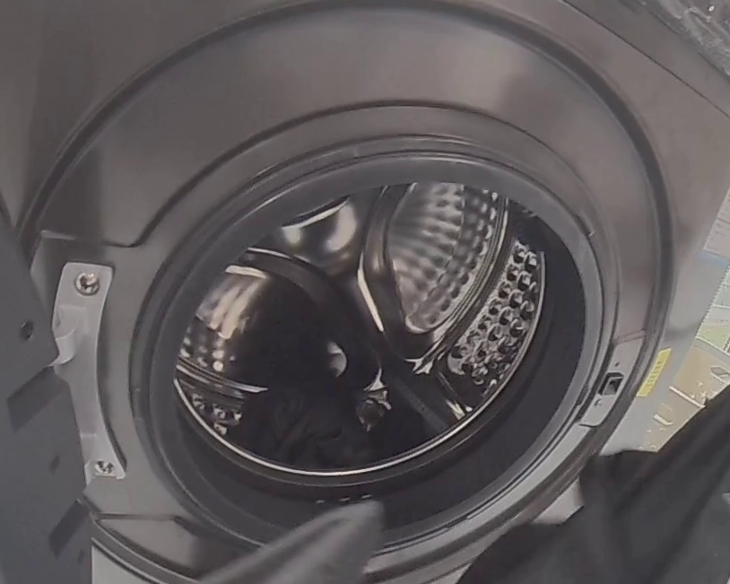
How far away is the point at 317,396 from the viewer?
0.57 metres

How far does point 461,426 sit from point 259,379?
0.917ft

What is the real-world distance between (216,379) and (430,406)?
0.26 meters

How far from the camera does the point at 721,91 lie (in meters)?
0.25

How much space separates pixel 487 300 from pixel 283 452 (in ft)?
1.07

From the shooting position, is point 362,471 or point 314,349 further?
point 314,349

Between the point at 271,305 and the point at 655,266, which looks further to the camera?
the point at 271,305

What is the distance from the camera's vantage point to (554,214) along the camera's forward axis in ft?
0.88

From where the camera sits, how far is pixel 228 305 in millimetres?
567

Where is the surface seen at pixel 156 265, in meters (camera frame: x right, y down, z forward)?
(-0.100, -0.011, 0.227)

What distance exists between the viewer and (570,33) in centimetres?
20.8

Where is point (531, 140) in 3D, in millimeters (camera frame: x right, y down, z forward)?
(91, -88, 247)

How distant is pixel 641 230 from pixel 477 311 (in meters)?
0.35

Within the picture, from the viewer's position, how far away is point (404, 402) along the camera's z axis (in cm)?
60.8

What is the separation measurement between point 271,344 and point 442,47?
455 mm

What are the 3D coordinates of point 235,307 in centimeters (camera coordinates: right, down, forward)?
(-15.3, 1.8, 57.0)

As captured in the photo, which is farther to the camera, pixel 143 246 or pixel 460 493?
pixel 460 493

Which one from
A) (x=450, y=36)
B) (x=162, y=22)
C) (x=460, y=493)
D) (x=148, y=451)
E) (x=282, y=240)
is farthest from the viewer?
(x=282, y=240)

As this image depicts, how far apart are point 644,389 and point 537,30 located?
34.2cm

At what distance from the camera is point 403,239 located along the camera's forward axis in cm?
58.5

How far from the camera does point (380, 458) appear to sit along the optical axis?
48.2cm

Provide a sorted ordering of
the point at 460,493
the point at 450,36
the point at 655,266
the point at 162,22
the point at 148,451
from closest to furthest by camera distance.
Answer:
the point at 162,22 < the point at 450,36 < the point at 148,451 < the point at 655,266 < the point at 460,493

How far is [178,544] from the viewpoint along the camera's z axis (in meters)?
0.31
